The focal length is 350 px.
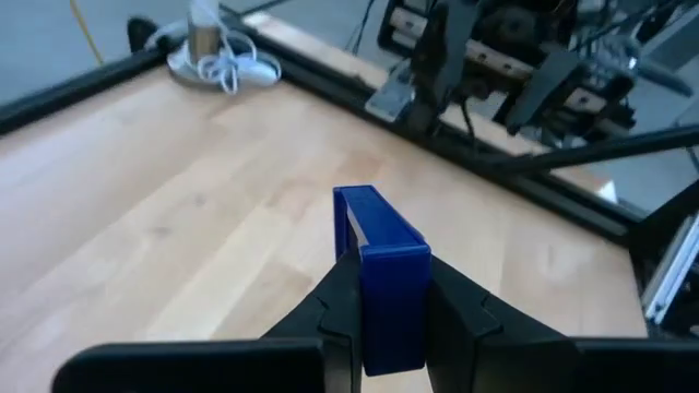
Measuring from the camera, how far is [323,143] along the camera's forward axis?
48.2cm

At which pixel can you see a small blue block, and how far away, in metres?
(381, 262), 0.081 metres

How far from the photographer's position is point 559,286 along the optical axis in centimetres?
42.3

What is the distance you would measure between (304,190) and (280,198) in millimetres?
31

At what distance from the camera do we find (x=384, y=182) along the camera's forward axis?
462mm

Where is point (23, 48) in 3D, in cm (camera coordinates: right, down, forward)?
(-158.0, -72.9, 168.8)

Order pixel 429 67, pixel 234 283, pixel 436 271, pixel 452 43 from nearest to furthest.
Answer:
pixel 436 271, pixel 452 43, pixel 429 67, pixel 234 283

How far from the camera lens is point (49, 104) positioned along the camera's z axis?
0.387 meters

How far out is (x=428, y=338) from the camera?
0.273 feet

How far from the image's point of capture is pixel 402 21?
0.280 meters

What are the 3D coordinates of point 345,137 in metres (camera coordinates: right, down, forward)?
(-0.010, -0.090, 0.504)

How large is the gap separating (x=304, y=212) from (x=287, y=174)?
6.0 centimetres

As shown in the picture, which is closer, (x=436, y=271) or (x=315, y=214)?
(x=436, y=271)

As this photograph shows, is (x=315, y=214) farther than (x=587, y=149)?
No

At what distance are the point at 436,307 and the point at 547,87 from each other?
0.217 m

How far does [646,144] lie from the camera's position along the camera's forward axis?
41.5 cm

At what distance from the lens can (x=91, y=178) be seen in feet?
1.154

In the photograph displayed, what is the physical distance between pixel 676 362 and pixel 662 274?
1.788 feet
